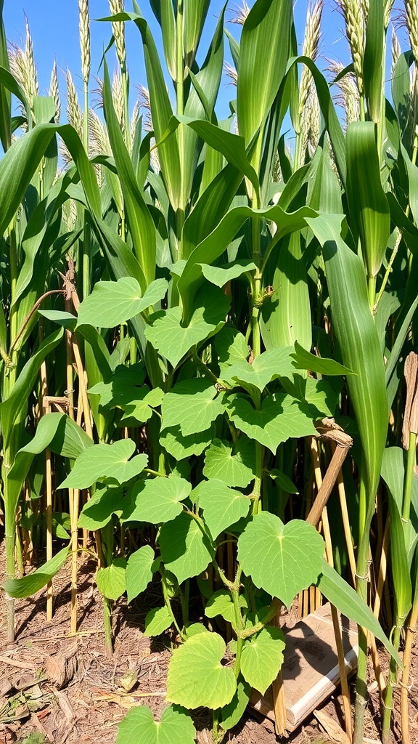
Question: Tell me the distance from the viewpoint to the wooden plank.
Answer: 1.43 m

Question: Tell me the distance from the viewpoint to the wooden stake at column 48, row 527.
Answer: 1.71 m

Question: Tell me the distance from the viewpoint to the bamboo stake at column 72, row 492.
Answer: 1.63 m

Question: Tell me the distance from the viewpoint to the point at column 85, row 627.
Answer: 1.68 m

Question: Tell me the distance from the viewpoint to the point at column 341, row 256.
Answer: 1.12 m

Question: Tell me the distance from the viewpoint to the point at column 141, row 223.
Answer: 1.35 m

